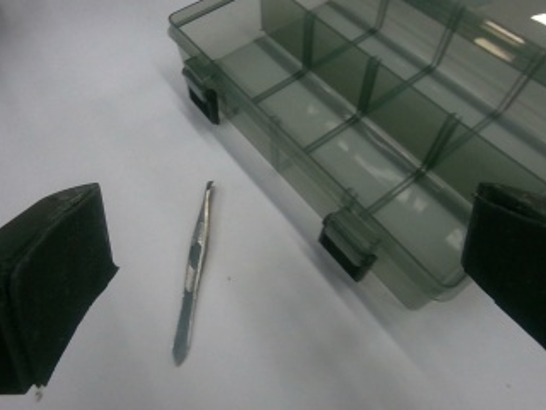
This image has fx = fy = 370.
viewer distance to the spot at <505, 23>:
24.9 cm
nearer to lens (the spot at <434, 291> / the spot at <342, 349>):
The spot at <434, 291>
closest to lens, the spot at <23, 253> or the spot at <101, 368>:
The spot at <23, 253>
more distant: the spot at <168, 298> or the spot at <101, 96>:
The spot at <101, 96>
